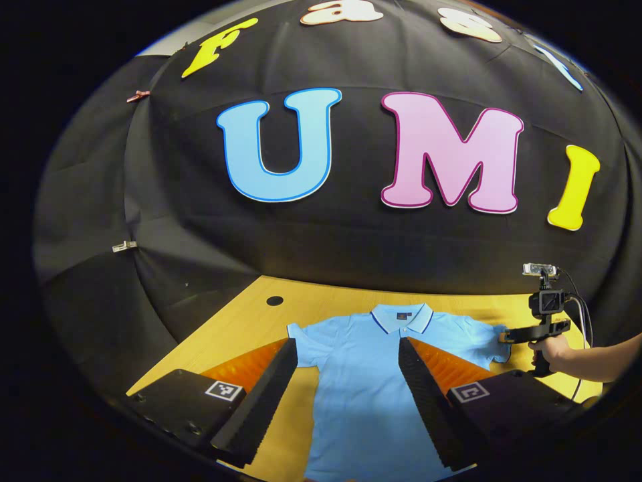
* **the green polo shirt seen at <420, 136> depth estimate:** not in view
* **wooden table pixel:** <237, 321>
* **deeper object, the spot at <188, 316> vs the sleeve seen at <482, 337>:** the spot at <188, 316>
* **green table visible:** no
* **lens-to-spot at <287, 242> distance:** 61 centimeters
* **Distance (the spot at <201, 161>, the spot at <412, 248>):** 66 centimeters
